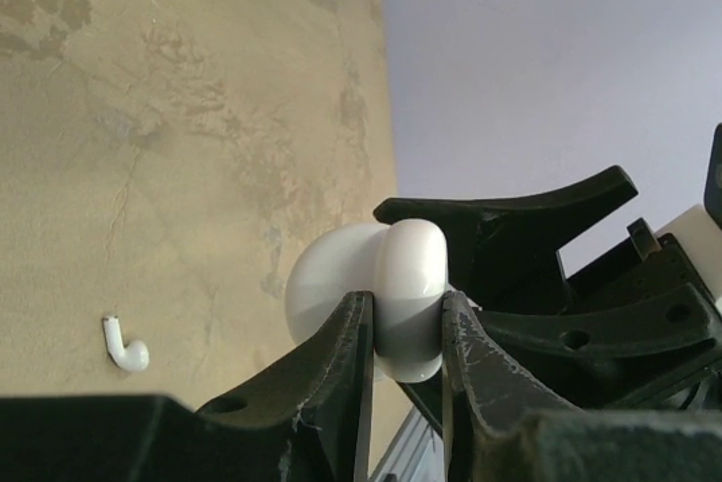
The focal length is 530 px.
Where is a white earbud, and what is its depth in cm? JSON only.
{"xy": [132, 358], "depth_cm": 25.7}
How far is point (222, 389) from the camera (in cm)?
33.6
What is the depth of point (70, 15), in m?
0.243
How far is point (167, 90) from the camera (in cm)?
30.3
